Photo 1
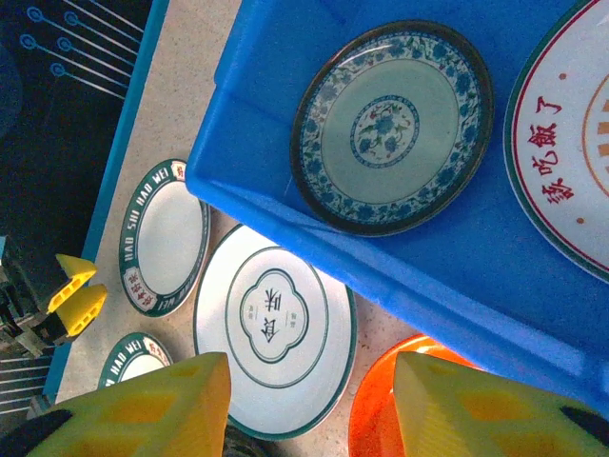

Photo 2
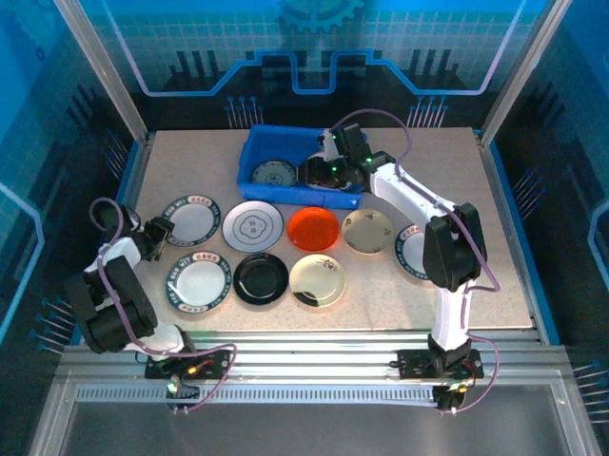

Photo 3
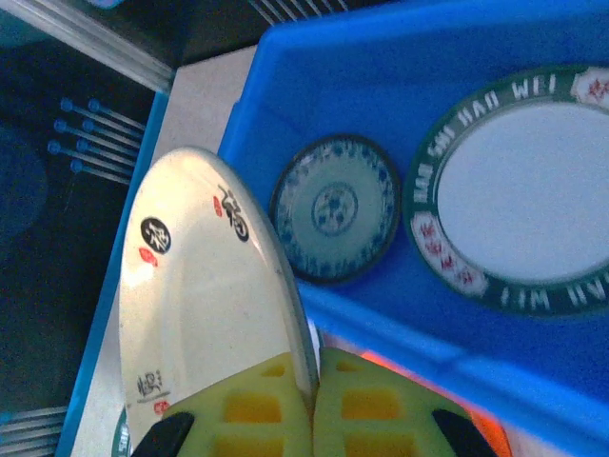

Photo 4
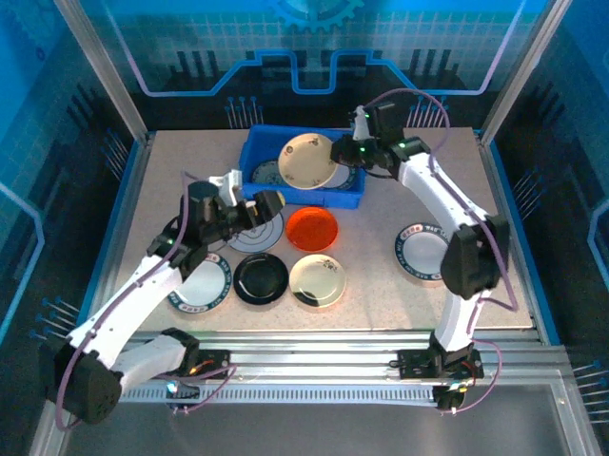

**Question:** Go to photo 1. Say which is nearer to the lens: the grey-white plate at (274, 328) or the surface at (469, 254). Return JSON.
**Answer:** {"estimate": "surface at (469, 254)"}

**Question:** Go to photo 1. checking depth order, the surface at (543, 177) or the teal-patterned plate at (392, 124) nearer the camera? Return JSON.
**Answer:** {"estimate": "surface at (543, 177)"}

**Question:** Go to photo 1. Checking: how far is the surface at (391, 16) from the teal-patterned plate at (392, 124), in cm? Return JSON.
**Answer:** {"estimate_cm": 9.2}

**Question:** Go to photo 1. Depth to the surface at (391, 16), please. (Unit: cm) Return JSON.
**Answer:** {"estimate_cm": 28.6}

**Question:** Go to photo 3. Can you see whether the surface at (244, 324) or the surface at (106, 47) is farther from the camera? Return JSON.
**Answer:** {"estimate": "surface at (106, 47)"}

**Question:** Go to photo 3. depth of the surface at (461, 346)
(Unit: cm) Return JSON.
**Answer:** {"estimate_cm": 28.0}

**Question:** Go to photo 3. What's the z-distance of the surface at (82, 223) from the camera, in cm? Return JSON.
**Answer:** {"estimate_cm": 65.3}

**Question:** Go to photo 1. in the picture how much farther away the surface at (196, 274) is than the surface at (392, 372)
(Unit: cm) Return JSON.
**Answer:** {"estimate_cm": 14.2}

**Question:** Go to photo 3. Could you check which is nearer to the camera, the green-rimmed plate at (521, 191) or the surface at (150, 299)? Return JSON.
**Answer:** {"estimate": "surface at (150, 299)"}

